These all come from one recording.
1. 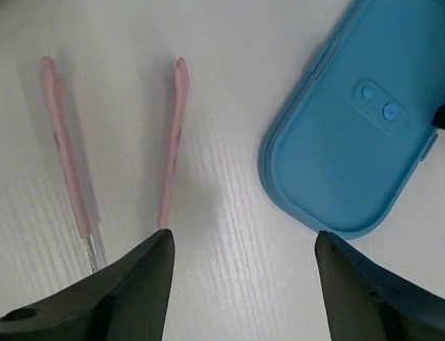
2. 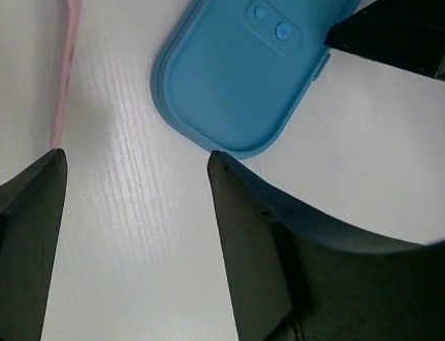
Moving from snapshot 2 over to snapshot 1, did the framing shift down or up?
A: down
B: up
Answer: B
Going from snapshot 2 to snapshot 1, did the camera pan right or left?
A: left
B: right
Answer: A
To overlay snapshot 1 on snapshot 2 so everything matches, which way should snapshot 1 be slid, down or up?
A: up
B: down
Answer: A
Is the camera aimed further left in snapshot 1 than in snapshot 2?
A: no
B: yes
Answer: B
